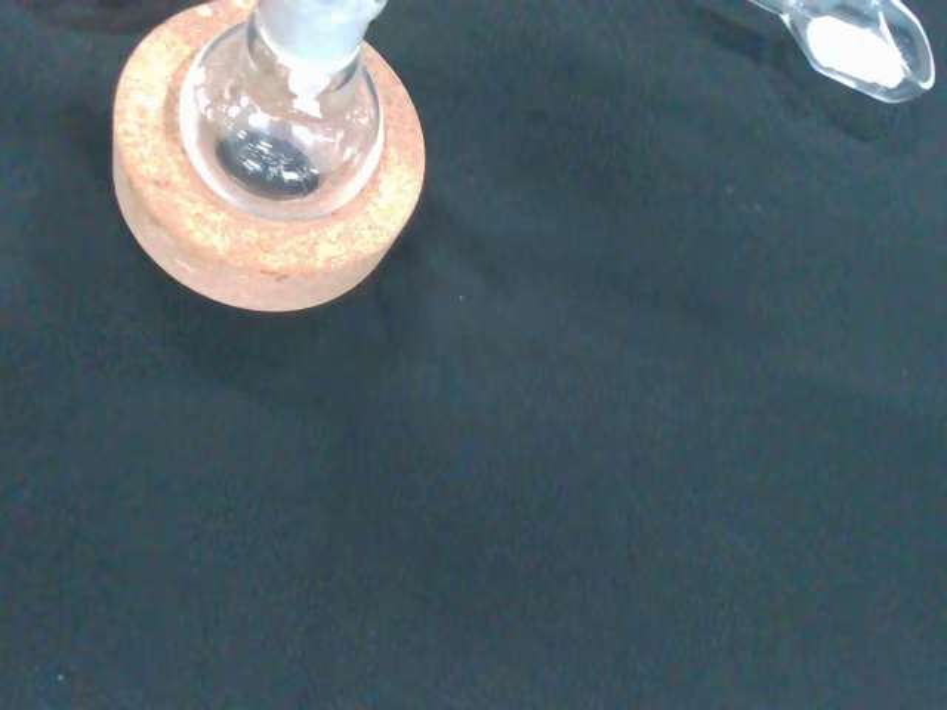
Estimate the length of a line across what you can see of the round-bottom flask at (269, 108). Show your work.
True size: about 4.9 cm
Endpoints: (181, 106), (381, 111)
Size in the image = sqrt((381 - 181)^2 + (111 - 106)^2) = 200 px
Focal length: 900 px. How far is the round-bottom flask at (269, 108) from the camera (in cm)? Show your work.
Distance = focal length * true size / size in the image = 900 * 4.9 / 200 = 22.1 cm
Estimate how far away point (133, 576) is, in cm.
21.7
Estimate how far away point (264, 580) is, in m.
0.23
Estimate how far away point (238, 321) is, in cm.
24.3
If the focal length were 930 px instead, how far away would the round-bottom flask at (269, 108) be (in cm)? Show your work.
Distance = focal length * true size / size in the image = 930 * 4.9 / 200 = 22.8 cm
